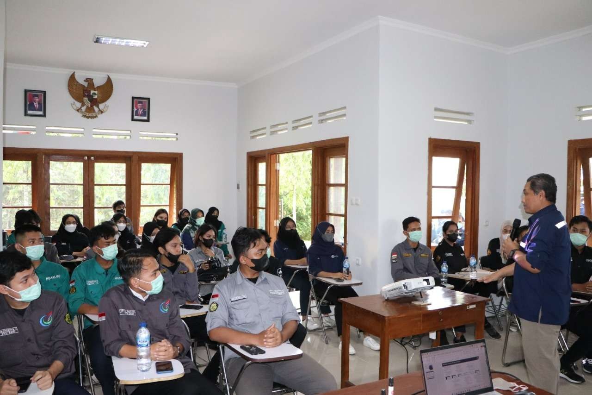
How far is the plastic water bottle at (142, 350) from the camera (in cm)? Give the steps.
Edges: (142, 322), (144, 372)
True span parallel to the image plane: about 26.9 cm
Apparent span = sqrt((144 - 142)^2 + (372 - 322)^2) = 50 px
Focal length: about 460 px
Distance from the camera = focal length * true span / apparent span = 460 * 26.9 / 50 = 247.5 cm
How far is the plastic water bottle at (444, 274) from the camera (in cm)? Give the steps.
Edges: (445, 260), (445, 286)
True span parallel to the image plane: about 29.4 cm
Apparent span = 286 - 260 = 26 px
Distance from the camera = focal length * true span / apparent span = 460 * 29.4 / 26 = 520.2 cm
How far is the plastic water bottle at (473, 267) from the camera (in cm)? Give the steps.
Edges: (472, 254), (472, 279)
True span parallel to the image plane: about 28.8 cm
Apparent span = 279 - 254 = 25 px
Distance from the camera = focal length * true span / apparent span = 460 * 28.8 / 25 = 529.9 cm
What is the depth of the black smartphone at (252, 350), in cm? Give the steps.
Edges: (239, 346), (265, 352)
True span parallel to the image plane: about 15.2 cm
Apparent span = sqrt((265 - 239)^2 + (352 - 346)^2) = 27 px
Distance from the camera = focal length * true span / apparent span = 460 * 15.2 / 27 = 259.0 cm
